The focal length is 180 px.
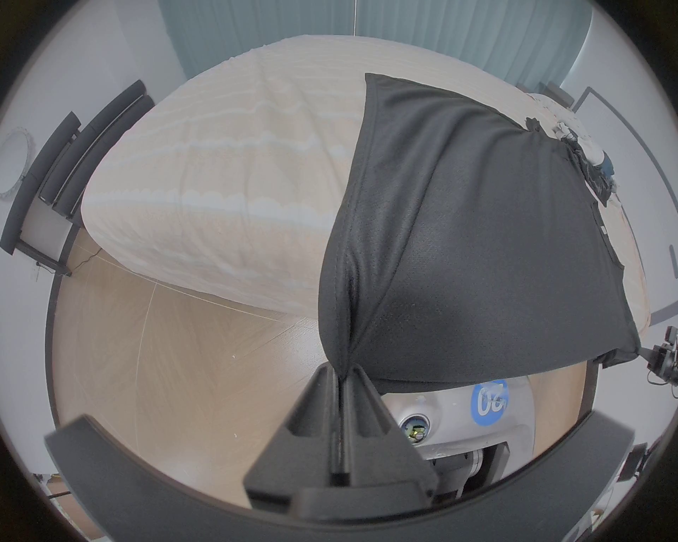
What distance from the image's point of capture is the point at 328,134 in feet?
0.508

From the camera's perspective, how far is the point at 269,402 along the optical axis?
43.2 cm

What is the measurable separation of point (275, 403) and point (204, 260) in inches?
18.57

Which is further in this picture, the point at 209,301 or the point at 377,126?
the point at 209,301

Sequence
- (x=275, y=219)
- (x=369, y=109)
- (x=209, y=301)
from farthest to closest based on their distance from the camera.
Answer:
(x=209, y=301), (x=369, y=109), (x=275, y=219)

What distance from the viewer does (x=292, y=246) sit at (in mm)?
134

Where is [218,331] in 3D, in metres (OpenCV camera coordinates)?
(-0.372, 0.187, 0.489)

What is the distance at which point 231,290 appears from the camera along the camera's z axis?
238 mm

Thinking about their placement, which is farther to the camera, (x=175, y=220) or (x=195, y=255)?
(x=195, y=255)

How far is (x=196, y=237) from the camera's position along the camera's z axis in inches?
5.46

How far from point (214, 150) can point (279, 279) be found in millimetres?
156

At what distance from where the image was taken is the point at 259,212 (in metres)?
0.130

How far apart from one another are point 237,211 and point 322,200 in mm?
68

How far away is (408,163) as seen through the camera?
12.6 cm

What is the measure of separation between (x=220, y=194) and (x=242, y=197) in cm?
2.3

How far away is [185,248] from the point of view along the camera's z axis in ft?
0.499

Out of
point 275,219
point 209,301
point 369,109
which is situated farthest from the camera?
point 209,301

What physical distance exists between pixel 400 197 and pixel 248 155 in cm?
14.1

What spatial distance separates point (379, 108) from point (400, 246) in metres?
0.159

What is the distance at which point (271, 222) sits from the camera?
130 mm

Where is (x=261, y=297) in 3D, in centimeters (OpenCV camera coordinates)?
(-10.5, 3.6, 23.6)

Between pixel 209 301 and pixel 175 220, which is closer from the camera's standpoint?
pixel 175 220

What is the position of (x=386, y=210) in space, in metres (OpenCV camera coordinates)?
(0.033, -0.041, 0.118)
